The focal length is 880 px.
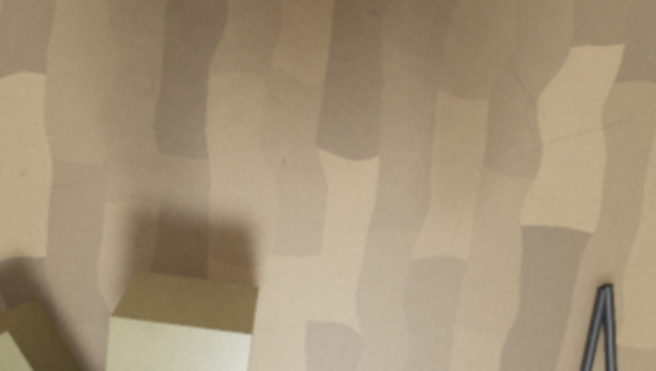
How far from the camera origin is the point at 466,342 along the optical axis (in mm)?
245

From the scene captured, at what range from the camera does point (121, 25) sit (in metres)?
0.224

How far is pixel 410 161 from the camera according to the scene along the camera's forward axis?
0.233 meters

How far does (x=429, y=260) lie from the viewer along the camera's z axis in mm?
240

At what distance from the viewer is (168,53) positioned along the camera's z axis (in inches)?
8.89

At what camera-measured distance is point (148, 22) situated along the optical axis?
0.224 meters

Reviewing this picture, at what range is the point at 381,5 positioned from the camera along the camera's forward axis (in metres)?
0.224
